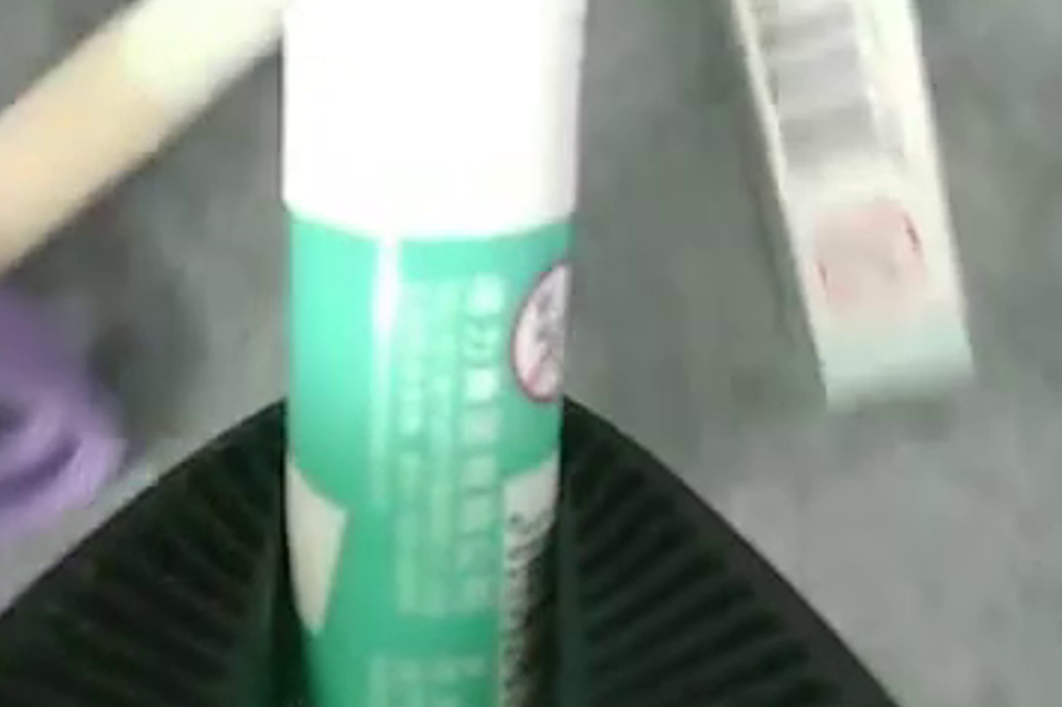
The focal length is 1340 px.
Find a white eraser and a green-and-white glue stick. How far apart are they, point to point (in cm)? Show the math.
White eraser: pixel (827, 126), depth ≈ 12.9 cm
Green-and-white glue stick: pixel (428, 290), depth ≈ 9.8 cm
Offset across the image ≈ 3.9 cm
Depth offset = 12.9 − 9.8 = 3.1 cm
Total distance = √(offset across the image² + depth offset²) = √(3.9² + 3.1²) = 5.0 cm
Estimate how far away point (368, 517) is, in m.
0.104
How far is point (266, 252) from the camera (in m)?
0.148
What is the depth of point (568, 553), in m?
0.107
